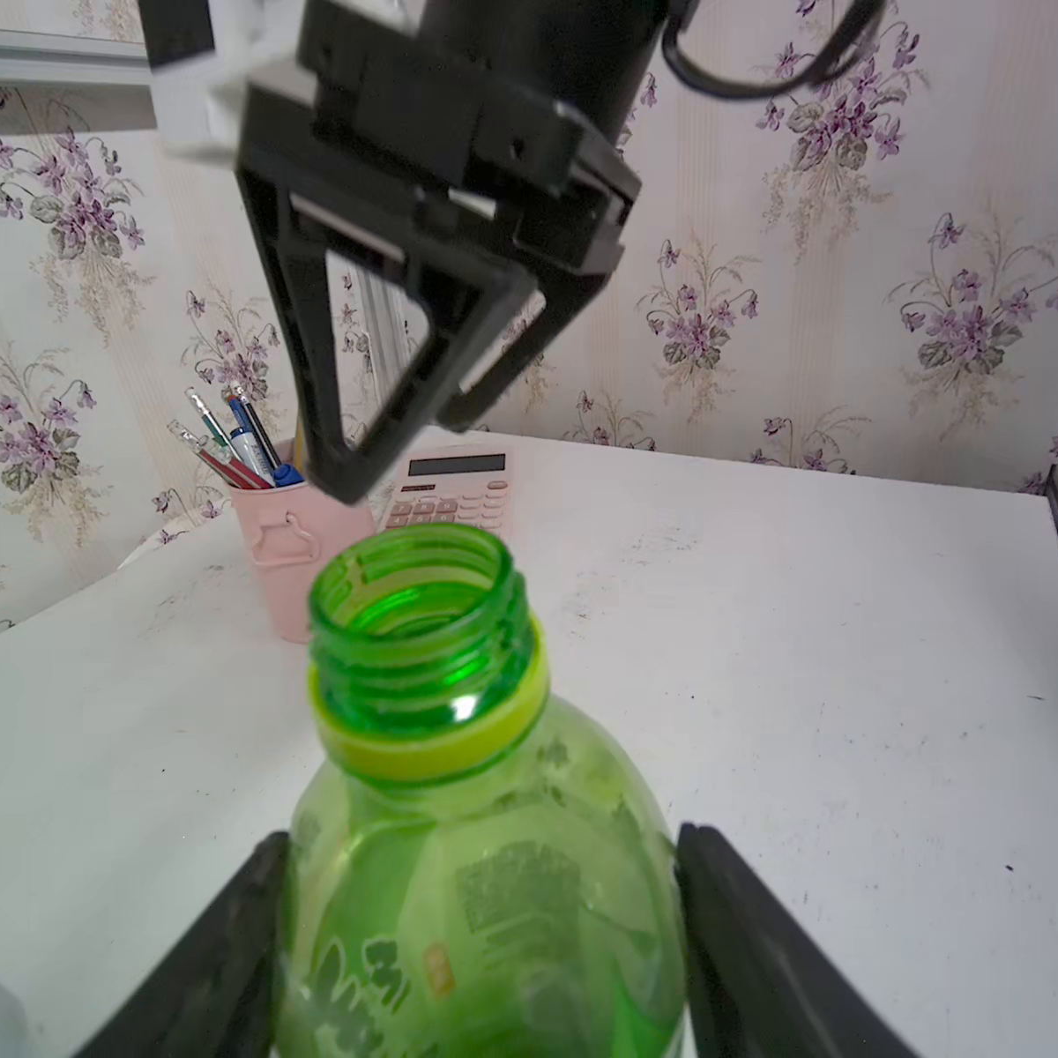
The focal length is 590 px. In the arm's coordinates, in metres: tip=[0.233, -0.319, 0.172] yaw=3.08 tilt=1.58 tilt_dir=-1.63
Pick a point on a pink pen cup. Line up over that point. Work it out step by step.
Pink pen cup: at (293, 549)
Going straight down, the gripper lands at: (496, 857)
Gap right in the picture ≈ -0.143 m
Gap up in the picture ≈ 0.281 m
Picture right, in the arm's axes = (cos(yaw), sin(yaw)) = (cos(3.08), sin(3.08)) = (-0.998, 0.062)
Picture up, in the arm's axes = (-sin(yaw), cos(yaw)) = (-0.062, -0.998)
Move = gap right × picture right + gap up × picture up = -0.143 × (-0.998, 0.062) + 0.281 × (-0.062, -0.998) = (0.125, -0.289) m
New position = tip + move = (0.233, -0.319) + (0.125, -0.289) = (0.358, -0.608) m
Distance to move = √(0.125² + (-0.289)²) = 0.315 m
Lined up before the move (within 0.02 m)? 0.315 ≥ 0.02, so no
